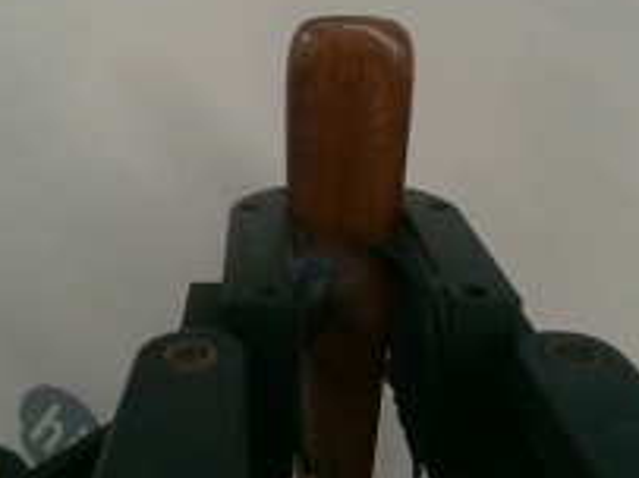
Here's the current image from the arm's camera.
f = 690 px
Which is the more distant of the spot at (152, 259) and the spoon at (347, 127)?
spot at (152, 259)
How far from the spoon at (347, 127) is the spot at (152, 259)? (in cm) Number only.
9.0
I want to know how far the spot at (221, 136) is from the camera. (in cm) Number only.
16.2
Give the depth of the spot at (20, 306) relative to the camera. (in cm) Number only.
16.4
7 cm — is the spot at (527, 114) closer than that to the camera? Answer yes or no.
No
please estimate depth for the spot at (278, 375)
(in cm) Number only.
7.6
